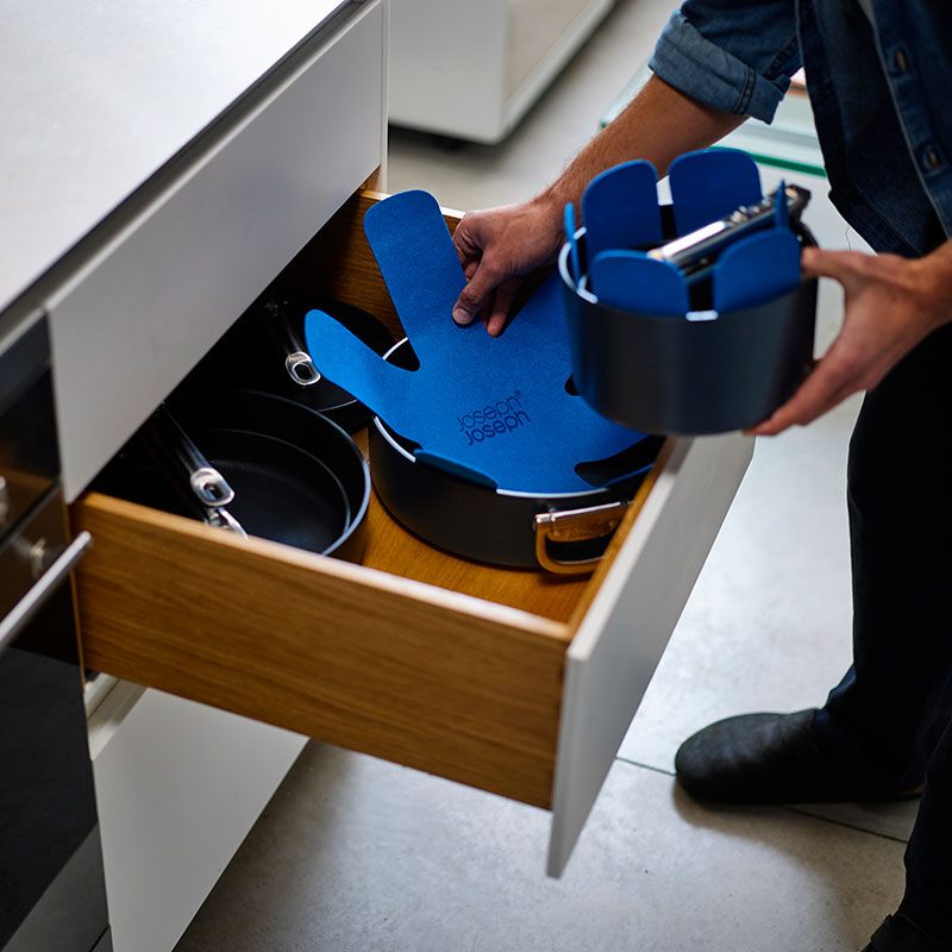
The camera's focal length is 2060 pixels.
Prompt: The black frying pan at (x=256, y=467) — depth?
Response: 2.05 m

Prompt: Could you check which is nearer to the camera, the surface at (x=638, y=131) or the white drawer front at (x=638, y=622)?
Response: the white drawer front at (x=638, y=622)

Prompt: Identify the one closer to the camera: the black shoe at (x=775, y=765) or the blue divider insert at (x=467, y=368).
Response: the blue divider insert

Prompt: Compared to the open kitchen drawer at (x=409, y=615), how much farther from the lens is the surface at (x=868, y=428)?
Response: 0.51 m

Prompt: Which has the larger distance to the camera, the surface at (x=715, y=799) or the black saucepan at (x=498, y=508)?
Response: the surface at (x=715, y=799)

